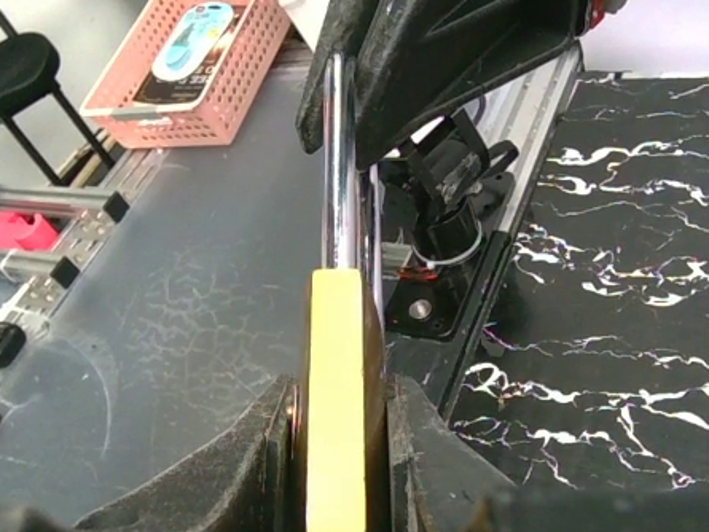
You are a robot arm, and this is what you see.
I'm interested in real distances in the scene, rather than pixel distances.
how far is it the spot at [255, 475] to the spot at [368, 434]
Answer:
roughly 0.8 inches
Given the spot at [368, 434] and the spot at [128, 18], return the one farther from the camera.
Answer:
the spot at [128, 18]
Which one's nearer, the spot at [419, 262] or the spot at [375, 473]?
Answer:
the spot at [375, 473]
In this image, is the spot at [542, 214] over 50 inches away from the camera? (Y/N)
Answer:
N
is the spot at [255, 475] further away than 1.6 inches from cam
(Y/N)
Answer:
Y
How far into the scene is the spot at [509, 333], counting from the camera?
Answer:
roughly 22.1 inches
